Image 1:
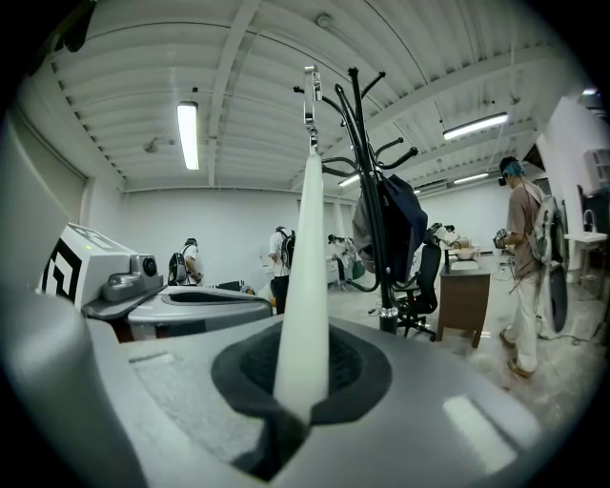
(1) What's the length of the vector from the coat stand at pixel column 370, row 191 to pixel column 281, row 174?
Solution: about 3.3 meters
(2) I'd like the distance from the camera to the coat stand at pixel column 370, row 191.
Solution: about 0.3 meters
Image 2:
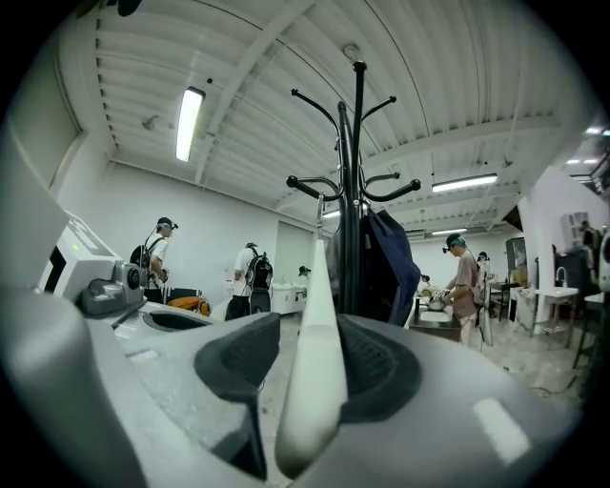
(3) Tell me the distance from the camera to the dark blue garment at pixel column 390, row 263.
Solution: about 0.2 meters
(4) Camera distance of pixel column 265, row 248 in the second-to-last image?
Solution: about 3.3 meters
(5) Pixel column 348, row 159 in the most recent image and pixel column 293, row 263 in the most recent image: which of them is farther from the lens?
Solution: pixel column 293, row 263 in the most recent image
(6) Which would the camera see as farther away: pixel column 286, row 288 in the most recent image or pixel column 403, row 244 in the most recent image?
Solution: pixel column 286, row 288 in the most recent image
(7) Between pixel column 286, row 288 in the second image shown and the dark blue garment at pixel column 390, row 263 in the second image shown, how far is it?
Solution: about 3.3 meters
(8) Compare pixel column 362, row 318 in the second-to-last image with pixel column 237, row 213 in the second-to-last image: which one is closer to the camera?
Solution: pixel column 362, row 318 in the second-to-last image
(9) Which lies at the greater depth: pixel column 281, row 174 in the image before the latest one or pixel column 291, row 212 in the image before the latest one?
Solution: pixel column 291, row 212 in the image before the latest one
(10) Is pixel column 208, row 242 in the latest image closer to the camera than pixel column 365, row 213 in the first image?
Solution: no
